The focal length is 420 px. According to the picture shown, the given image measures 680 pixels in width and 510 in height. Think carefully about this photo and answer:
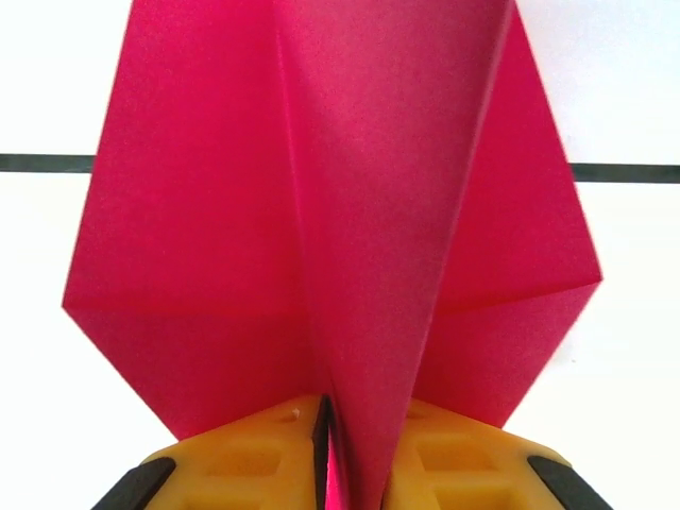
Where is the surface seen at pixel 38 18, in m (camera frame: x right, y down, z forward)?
(-0.062, -0.049, 0.085)

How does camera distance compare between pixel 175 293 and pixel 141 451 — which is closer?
pixel 175 293

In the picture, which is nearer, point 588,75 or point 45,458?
point 588,75

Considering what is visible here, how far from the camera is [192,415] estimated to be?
0.082 meters

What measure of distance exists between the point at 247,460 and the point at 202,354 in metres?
0.019

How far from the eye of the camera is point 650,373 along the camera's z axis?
0.102 meters

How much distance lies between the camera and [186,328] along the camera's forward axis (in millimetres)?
70

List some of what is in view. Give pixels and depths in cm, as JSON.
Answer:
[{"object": "paper plane", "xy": [319, 213], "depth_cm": 6.8}]

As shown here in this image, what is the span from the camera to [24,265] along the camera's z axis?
0.319 feet

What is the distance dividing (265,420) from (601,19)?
10.3 centimetres

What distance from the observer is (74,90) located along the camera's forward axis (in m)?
0.089

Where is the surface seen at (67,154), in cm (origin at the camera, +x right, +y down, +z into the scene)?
(-6.0, -2.3, 9.2)

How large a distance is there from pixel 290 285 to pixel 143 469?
3.5 centimetres

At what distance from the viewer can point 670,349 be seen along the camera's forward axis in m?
0.100

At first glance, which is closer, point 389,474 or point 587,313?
point 389,474

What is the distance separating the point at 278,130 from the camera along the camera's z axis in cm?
7.4

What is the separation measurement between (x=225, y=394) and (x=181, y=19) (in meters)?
0.068

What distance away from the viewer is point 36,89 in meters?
0.089
